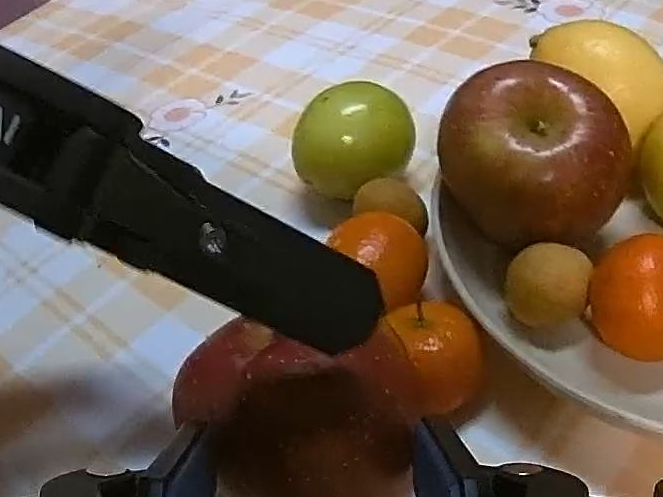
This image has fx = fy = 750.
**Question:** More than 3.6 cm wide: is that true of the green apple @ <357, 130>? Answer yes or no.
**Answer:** yes

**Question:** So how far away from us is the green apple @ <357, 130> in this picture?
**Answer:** 27.1 cm

